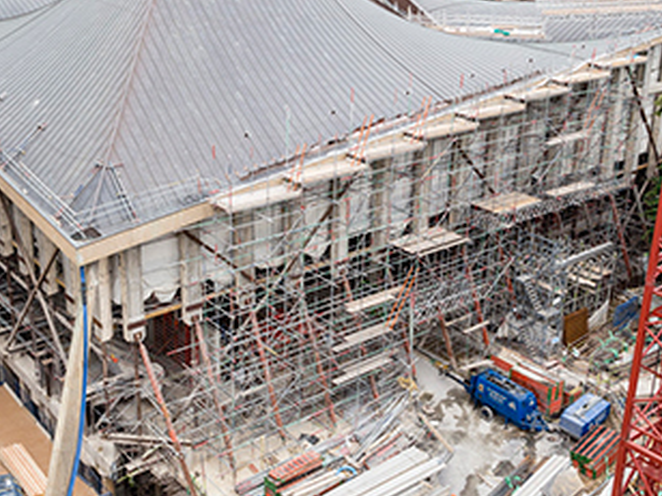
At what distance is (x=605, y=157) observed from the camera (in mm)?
27962

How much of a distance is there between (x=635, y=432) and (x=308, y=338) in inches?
301

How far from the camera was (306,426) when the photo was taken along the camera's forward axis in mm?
20891

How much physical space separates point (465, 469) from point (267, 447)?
15.1 ft

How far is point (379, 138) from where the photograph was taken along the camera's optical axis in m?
20.3

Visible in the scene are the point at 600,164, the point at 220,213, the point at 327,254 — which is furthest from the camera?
the point at 600,164

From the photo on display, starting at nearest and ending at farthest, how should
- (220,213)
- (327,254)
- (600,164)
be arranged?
(220,213) → (327,254) → (600,164)

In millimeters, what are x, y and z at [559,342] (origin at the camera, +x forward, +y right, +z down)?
(25306, 6557, 2687)

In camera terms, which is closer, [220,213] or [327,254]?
[220,213]

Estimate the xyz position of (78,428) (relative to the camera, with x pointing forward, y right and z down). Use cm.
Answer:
(1624, -472, 336)

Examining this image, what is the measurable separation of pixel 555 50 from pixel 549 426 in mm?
12639

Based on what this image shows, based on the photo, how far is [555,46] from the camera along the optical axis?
95.1 feet

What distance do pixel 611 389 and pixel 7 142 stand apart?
16664 millimetres

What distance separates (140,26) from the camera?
2173 cm

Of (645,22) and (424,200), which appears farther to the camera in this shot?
(645,22)

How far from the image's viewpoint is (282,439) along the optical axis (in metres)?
20.1

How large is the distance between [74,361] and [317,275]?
6.83m

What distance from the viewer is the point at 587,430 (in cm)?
2121

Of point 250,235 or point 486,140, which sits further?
point 486,140

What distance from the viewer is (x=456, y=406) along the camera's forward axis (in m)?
22.6

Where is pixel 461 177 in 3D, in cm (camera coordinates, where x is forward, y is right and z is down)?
(2358, 353, -194)

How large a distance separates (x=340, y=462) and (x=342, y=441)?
0.70 meters

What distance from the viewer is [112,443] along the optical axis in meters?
18.9
